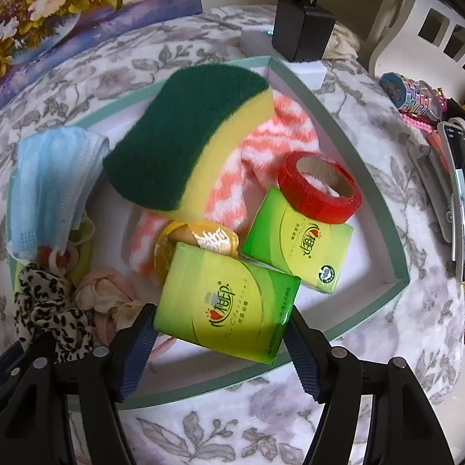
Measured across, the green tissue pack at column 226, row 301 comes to 2.4 inches.
